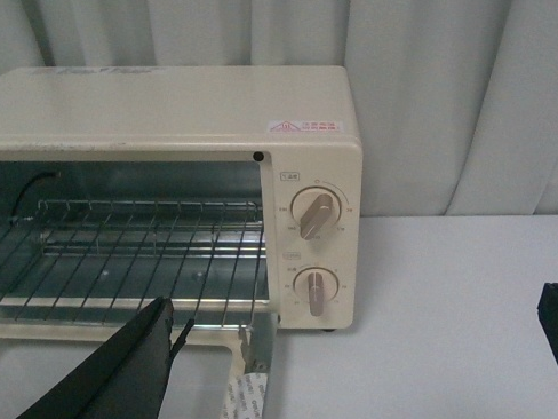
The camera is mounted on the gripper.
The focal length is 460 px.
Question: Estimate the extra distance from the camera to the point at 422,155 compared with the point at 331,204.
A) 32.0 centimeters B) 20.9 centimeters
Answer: B)

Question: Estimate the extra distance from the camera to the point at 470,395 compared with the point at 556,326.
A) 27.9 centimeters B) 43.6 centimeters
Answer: A)

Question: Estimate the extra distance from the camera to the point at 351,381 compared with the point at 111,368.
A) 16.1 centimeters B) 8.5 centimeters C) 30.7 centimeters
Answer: C)

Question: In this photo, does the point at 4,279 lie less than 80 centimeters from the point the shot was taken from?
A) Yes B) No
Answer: A)

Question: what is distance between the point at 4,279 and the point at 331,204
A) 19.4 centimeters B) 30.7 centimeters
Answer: B)

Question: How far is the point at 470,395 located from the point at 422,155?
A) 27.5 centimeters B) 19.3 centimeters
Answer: A)

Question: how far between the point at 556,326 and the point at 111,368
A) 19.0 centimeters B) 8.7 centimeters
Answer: B)

